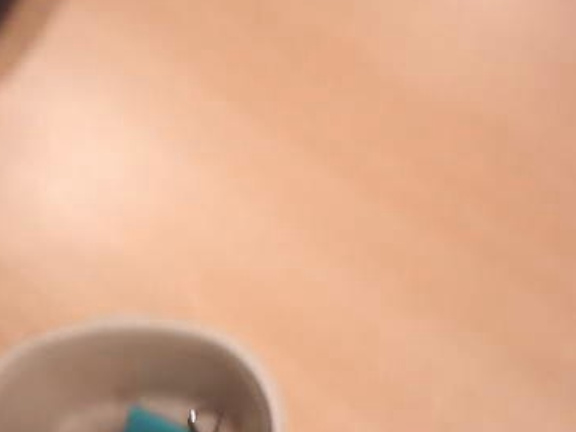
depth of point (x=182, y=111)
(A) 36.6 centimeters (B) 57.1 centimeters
(A) 36.6 centimeters
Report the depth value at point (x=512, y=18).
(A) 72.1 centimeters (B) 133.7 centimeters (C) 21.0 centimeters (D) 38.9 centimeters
(D) 38.9 centimeters
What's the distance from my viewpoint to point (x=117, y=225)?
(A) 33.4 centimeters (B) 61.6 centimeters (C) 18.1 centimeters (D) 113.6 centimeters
(A) 33.4 centimeters
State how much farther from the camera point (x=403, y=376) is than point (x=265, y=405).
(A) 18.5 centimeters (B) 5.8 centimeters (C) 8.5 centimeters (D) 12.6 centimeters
(B) 5.8 centimeters
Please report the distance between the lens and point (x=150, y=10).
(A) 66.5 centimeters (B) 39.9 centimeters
(B) 39.9 centimeters
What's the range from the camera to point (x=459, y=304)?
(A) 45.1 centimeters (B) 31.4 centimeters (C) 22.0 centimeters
(B) 31.4 centimeters
